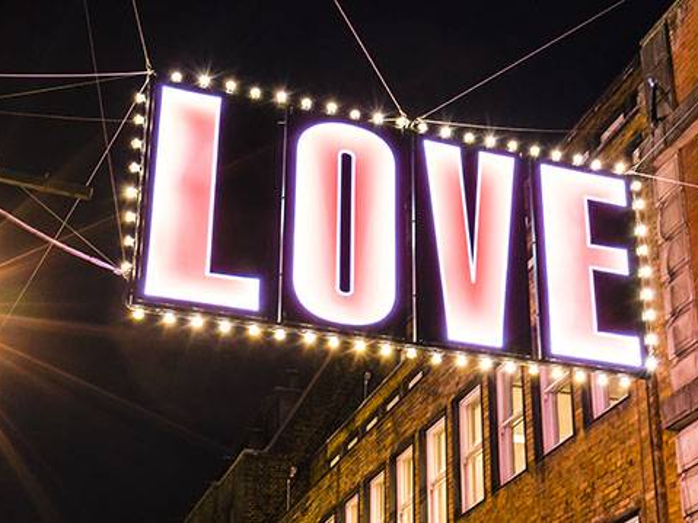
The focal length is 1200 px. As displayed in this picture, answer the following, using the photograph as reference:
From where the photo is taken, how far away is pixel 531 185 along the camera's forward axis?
424 inches

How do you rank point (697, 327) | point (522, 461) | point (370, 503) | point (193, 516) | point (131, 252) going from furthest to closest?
point (193, 516), point (370, 503), point (522, 461), point (697, 327), point (131, 252)

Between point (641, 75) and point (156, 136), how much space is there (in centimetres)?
852

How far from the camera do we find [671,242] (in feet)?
47.6

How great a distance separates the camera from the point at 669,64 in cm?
1521

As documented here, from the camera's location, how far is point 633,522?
14.6 meters

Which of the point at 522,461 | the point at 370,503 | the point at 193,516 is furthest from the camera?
the point at 193,516

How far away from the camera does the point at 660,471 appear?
13859 millimetres

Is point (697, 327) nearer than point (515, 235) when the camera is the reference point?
No

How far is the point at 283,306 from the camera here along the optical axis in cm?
946

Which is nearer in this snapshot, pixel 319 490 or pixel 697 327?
pixel 697 327

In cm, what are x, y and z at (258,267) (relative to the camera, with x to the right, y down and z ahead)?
(-72, 5, 958)

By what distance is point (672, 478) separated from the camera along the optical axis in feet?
44.6

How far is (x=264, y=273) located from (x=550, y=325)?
2470mm

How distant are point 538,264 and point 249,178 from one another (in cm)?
264

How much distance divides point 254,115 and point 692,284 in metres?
6.10

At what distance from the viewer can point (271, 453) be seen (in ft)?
135

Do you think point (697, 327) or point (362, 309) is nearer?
point (362, 309)

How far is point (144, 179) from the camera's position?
9.57m

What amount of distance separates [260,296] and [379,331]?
1007mm

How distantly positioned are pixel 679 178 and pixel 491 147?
4545 mm

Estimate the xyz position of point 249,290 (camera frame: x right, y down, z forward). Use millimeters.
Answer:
(-779, 230, 9437)

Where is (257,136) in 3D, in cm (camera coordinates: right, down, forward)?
(-78, -107, 1020)
